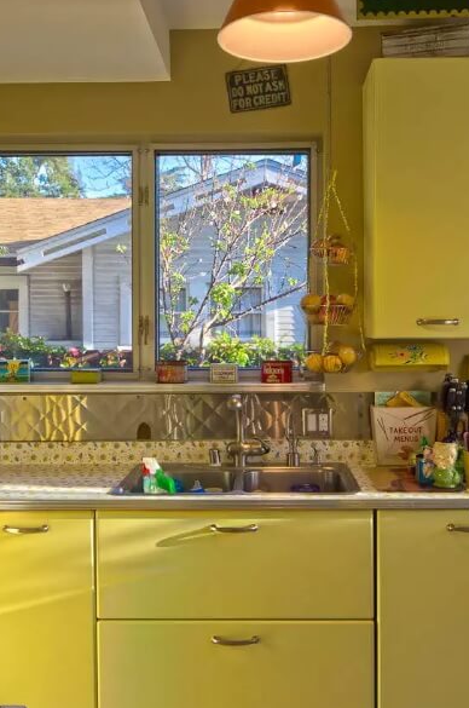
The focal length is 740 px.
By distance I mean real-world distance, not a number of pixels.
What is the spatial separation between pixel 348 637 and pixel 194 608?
0.51 metres

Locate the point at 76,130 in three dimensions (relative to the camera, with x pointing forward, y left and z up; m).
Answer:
(2.97, 0.64, 0.91)

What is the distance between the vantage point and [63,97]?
296 cm

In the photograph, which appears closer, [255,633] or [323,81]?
[255,633]

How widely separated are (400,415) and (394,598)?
0.70m

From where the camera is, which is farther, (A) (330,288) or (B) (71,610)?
(A) (330,288)

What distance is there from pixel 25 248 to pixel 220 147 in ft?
3.03

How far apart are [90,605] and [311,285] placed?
1461 mm

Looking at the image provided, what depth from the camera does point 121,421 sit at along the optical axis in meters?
3.00

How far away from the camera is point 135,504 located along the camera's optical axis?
245 centimetres

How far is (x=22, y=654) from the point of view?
2496 mm

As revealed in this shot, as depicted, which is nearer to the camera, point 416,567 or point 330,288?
point 416,567

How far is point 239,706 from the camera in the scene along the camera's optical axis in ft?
8.09

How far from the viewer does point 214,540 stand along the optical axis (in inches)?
96.7

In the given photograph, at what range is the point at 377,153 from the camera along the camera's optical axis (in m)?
2.57

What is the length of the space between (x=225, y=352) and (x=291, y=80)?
45.0 inches

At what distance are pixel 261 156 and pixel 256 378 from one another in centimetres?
93

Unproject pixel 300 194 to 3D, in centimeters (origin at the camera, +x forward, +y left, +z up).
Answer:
(306, -28, 67)

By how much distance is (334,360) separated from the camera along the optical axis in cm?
279

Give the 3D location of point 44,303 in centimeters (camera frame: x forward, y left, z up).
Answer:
(314, 80, 22)

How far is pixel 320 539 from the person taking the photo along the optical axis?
2436mm
